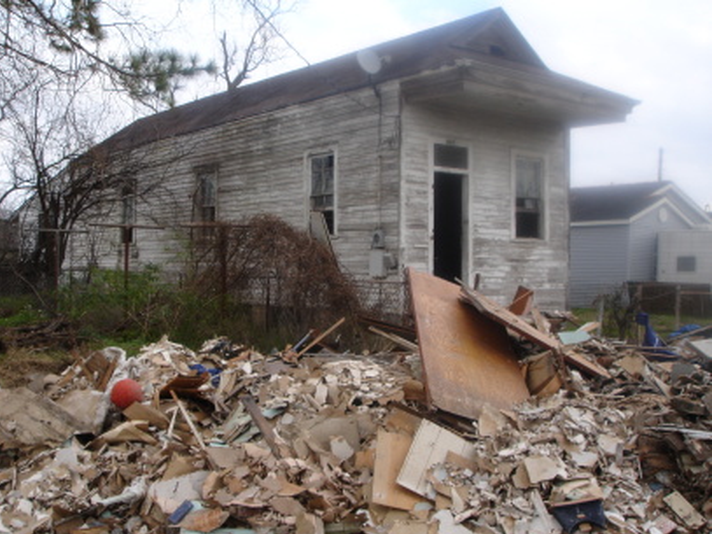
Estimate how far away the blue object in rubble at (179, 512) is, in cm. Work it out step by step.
Opposite edges: (192, 501), (170, 524)
Physical span ≈ 20.0 cm
Span in the image = √((192 − 170)² + (524 − 501)²) = 32 px
Focal length ≈ 750 px
Depth = focal length × physical span / span in the image = 750 × 20.0 / 32 = 468.8 cm
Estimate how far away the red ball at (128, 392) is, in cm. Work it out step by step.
Opposite edges: (110, 401), (140, 385)
Physical span ≈ 30.1 cm
Span in the image = √((140 − 110)² + (401 − 385)²) = 34 px
Depth = focal length × physical span / span in the image = 750 × 30.1 / 34 = 664.0 cm
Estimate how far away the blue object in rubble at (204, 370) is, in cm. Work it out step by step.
Opposite edges: (190, 365), (218, 384)
Physical span ≈ 34.3 cm
Span in the image = √((218 − 190)² + (384 − 365)²) = 34 px
Depth = focal length × physical span / span in the image = 750 × 34.3 / 34 = 756.6 cm
